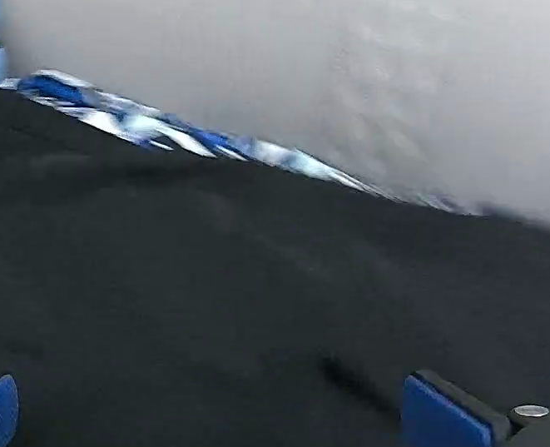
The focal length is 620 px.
Q1. Tell me the distance from the camera to the point at (363, 436).
A1. About 24.6 centimetres.

Q2. How far back from the lens is the point at (511, 52)?
A2. It's 39.1 centimetres away.

Q3. Assess if the point at (238, 131) is at a larger distance from the camera than the point at (314, 290).
A3. Yes.

Q4. What depth would a depth sensor at the camera report for the point at (479, 110)?
A4. It's 40.7 centimetres away.

Q5. What depth would a depth sensor at the camera report for the point at (369, 259)?
A5. 32.3 centimetres or so.

Q6. Checking: how far is the point at (452, 420) from my camera right now?
A6. It's 11.5 centimetres away.

Q7. How far from the point at (238, 131) is the point at (511, 52)?
A7. About 20.2 centimetres apart.

